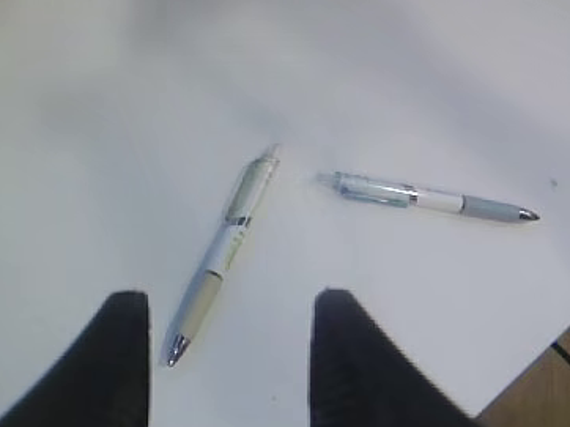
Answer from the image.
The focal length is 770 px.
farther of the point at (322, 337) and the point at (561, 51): the point at (561, 51)
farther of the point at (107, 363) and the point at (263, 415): the point at (263, 415)
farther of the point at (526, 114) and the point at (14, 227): the point at (526, 114)
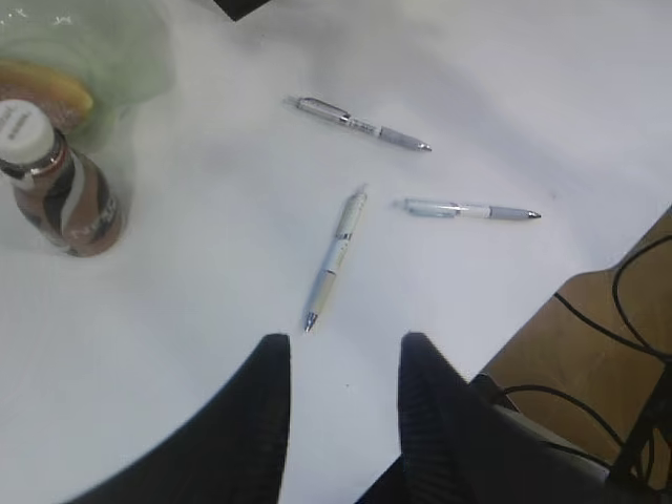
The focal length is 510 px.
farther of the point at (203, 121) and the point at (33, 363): the point at (203, 121)
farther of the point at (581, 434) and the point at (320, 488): the point at (581, 434)
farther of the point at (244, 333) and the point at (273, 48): the point at (273, 48)
